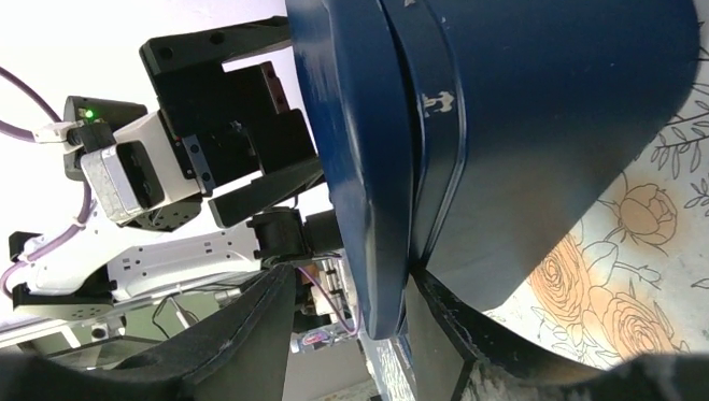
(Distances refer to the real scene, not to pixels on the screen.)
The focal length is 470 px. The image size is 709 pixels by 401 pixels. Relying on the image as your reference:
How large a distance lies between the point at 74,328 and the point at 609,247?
1172 mm

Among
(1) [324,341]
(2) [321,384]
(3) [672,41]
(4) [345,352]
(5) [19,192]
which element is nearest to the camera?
(3) [672,41]

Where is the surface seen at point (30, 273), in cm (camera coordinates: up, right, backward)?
(-8.0, -35.6, -50.3)

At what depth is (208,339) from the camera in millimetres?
83

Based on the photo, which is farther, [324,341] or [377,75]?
[324,341]

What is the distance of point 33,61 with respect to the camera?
0.776 metres

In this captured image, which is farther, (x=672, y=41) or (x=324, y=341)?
(x=324, y=341)

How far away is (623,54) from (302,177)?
238 mm

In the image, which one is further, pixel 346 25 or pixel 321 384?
pixel 321 384

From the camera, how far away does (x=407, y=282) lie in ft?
0.459

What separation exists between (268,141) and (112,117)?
113 mm

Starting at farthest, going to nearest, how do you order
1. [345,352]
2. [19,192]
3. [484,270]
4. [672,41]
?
1. [345,352]
2. [19,192]
3. [484,270]
4. [672,41]

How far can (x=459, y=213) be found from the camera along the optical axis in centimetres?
12.2

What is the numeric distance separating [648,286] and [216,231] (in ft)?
1.920

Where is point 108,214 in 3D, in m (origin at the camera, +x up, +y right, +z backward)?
(-0.008, -0.143, -0.267)

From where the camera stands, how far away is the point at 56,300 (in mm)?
527

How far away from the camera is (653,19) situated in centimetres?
9.4

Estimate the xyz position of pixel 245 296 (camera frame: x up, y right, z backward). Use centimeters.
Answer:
(-2.3, -2.6, -11.1)

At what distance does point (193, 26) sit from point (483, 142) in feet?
2.704

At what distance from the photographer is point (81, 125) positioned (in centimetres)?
26.9

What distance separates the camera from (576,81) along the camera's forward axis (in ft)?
0.318

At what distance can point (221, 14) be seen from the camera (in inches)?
31.93

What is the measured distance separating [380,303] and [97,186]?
195mm
